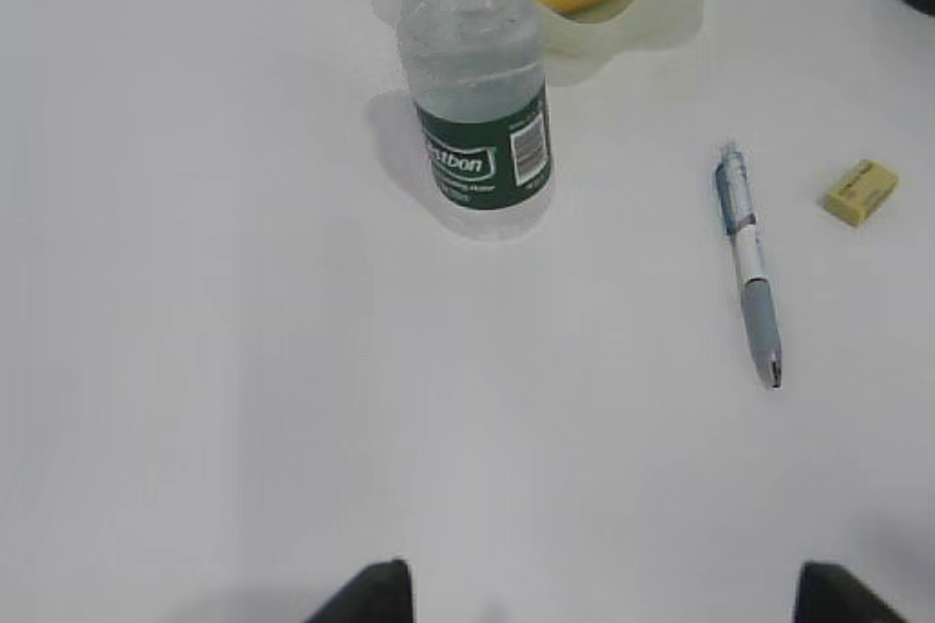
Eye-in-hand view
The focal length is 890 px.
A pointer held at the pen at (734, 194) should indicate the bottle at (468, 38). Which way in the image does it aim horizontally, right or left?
left
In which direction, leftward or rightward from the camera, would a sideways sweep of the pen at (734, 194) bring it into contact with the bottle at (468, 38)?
leftward
